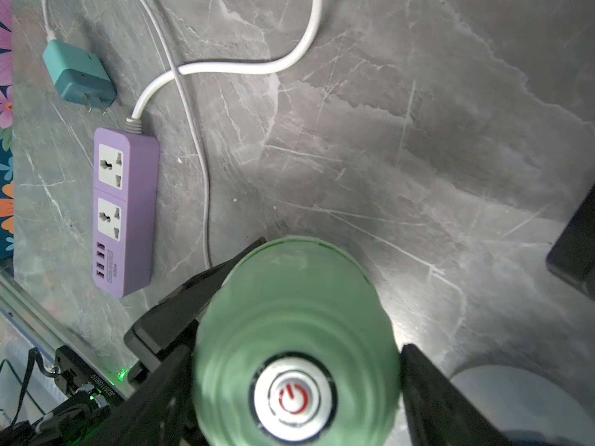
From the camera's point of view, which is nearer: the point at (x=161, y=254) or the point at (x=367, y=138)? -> the point at (x=367, y=138)
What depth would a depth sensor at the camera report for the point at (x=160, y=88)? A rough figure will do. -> about 0.23 m
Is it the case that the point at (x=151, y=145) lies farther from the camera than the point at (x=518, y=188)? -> yep
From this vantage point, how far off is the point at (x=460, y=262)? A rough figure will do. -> about 0.16 m
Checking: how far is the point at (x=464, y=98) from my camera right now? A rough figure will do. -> about 0.15 m
